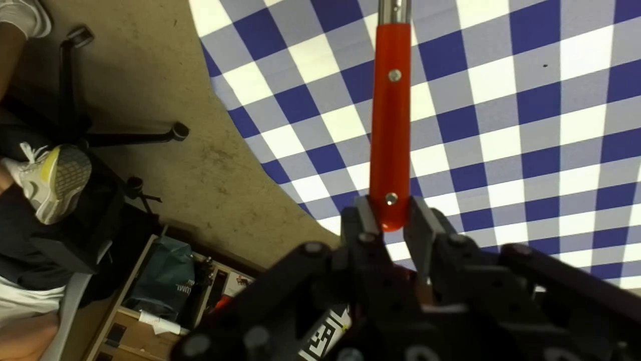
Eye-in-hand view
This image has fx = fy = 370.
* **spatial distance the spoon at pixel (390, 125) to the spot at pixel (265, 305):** 3.3 inches
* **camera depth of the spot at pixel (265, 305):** 3.8 inches
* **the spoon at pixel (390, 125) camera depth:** 5.7 inches
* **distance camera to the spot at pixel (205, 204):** 70.1 inches
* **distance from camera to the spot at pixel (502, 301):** 3.7 inches
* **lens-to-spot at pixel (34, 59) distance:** 51.2 inches
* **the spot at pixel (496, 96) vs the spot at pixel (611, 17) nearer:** the spot at pixel (611, 17)
